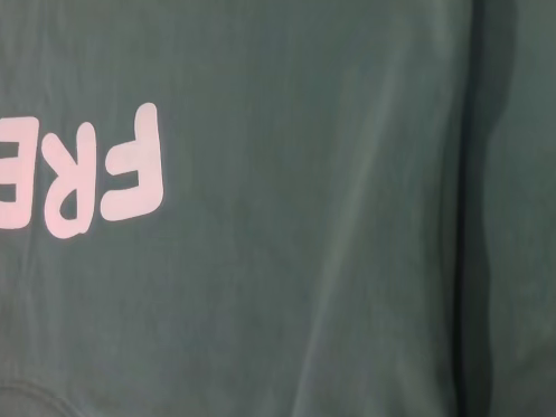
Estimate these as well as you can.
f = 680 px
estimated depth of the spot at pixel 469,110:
8.5 inches
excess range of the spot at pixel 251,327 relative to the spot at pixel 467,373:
1.8 inches
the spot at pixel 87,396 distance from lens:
11.5 inches
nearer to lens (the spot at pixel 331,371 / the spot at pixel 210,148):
The spot at pixel 331,371
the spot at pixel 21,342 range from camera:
12.6 inches
